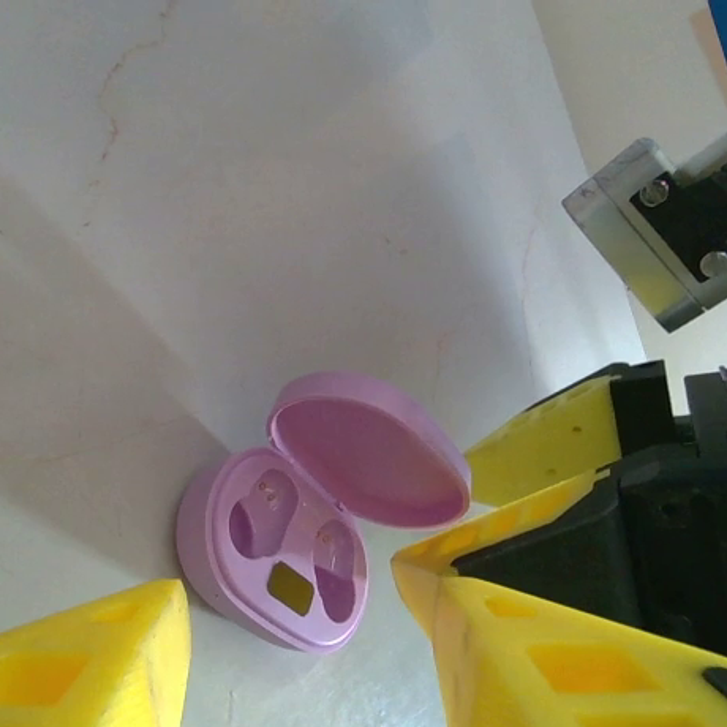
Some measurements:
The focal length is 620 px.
(1) With fingertips that can travel 5 inches in a straight line, would the gripper manage to reach the lid near (348, 427)? Answer yes or no.
Solution: Yes
(2) where is the lid near (348, 427) relative to the pale pink oval case near (271, 546) in camera left/right, up/down, forward/back terms? Use inches. Count right and down and forward as positive.
Solution: (0.7, -1.1, -0.2)
